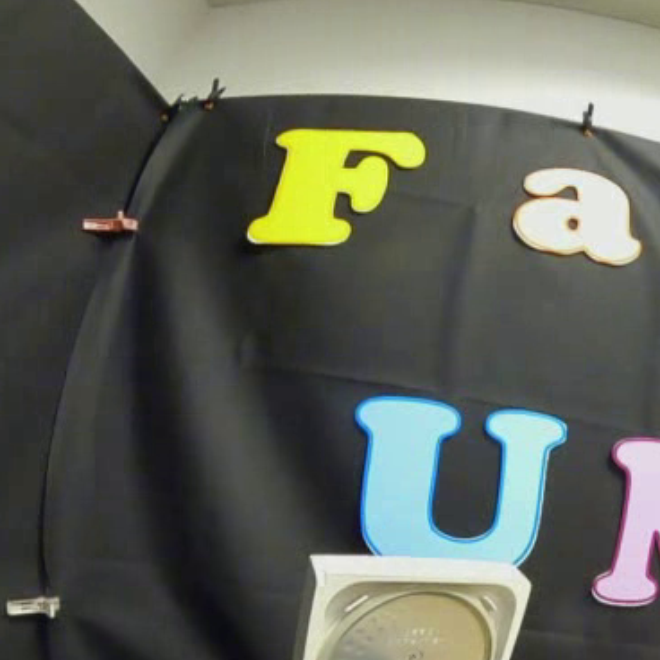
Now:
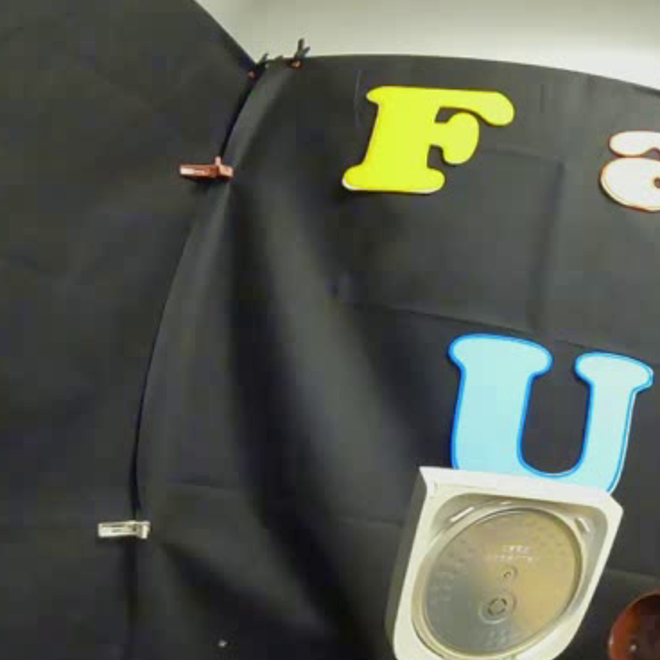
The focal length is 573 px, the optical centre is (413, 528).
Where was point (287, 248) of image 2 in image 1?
[192, 307]
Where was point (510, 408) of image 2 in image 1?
[419, 472]
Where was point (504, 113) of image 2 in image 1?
[416, 155]
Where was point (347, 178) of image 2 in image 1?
[252, 231]
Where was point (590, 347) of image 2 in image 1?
[501, 403]
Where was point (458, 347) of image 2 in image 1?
[364, 410]
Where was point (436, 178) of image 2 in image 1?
[343, 228]
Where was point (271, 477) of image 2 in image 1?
[179, 548]
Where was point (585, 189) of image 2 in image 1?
[497, 234]
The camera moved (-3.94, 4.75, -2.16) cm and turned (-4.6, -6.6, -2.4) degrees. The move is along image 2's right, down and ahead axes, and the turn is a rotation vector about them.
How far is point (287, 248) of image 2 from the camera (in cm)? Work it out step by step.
Match in image 1: (192, 307)
Lens distortion: too large to triangulate
Depth by eye ≈ 88.2 cm
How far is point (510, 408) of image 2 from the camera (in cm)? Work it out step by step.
Match in image 1: (419, 472)
Lens distortion: too large to triangulate
Depth by eye ≈ 89.5 cm
